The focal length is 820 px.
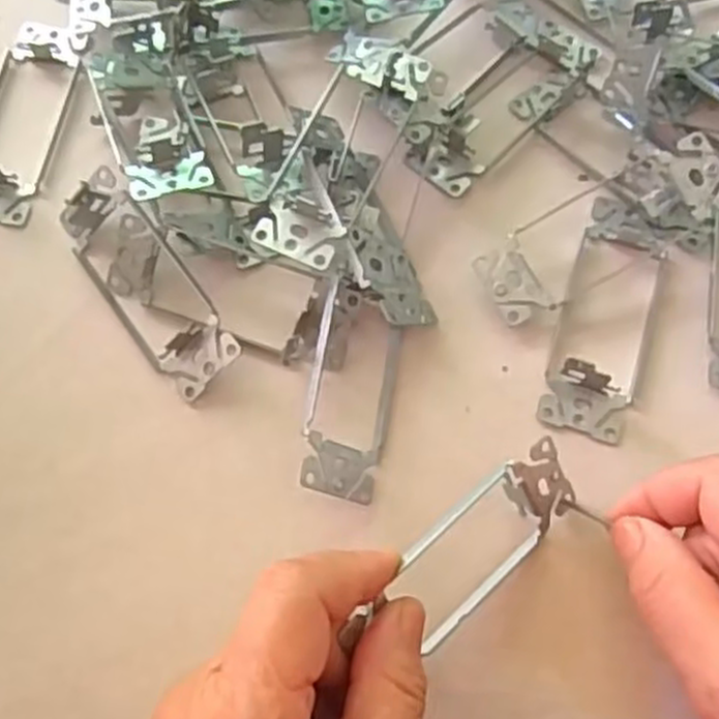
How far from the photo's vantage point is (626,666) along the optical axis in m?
0.30

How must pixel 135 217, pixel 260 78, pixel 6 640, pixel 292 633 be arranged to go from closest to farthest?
pixel 292 633 → pixel 6 640 → pixel 135 217 → pixel 260 78

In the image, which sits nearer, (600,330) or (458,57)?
(600,330)

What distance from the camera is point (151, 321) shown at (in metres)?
0.34

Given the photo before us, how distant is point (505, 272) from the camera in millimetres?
334

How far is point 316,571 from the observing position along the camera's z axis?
0.24 m

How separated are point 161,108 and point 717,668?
0.31 m

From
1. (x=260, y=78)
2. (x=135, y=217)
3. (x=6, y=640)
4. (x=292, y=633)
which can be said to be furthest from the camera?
(x=260, y=78)

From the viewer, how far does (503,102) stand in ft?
1.21

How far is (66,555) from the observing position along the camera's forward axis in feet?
1.01

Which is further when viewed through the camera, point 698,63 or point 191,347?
point 698,63

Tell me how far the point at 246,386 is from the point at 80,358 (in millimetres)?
71

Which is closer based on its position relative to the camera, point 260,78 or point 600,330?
point 600,330

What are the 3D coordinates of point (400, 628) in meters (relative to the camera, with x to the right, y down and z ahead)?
(0.013, 0.085, 0.261)

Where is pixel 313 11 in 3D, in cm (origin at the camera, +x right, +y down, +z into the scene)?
(-2.2, -16.5, 38.5)

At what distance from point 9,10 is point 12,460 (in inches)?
8.76

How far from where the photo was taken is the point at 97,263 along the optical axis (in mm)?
347

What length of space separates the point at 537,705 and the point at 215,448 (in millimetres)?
152

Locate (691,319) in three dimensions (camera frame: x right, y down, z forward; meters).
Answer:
(0.136, -0.017, 0.337)

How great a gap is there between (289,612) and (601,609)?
0.13m

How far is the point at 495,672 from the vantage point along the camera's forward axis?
0.975ft

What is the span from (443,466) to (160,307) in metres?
0.13

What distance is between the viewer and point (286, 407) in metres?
0.33
